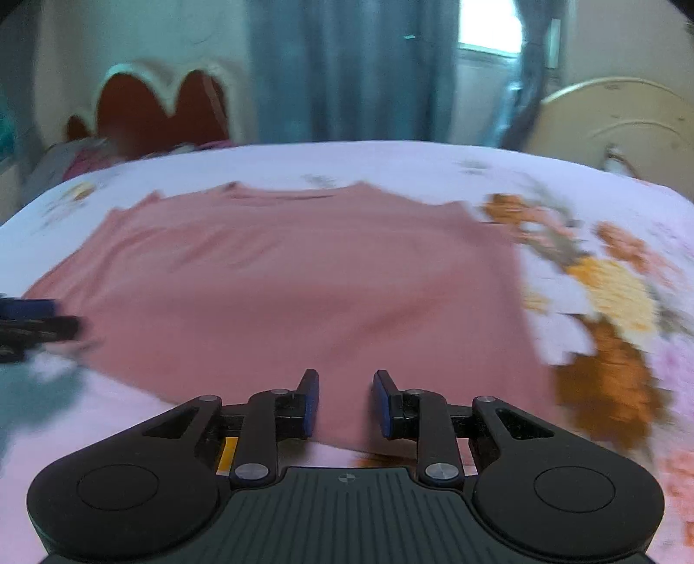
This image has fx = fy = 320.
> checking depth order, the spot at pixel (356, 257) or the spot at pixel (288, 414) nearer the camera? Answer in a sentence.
It looks like the spot at pixel (288, 414) is nearer.
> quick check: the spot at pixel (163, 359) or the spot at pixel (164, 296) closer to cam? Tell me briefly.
The spot at pixel (163, 359), by the look of it.
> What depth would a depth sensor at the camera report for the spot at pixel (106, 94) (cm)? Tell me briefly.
122.0 centimetres.
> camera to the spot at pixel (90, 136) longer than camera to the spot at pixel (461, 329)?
yes
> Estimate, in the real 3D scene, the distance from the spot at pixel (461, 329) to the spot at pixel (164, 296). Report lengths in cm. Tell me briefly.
Just about 22.7 centimetres.
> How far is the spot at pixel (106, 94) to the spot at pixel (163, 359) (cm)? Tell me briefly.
About 206.2 centimetres.
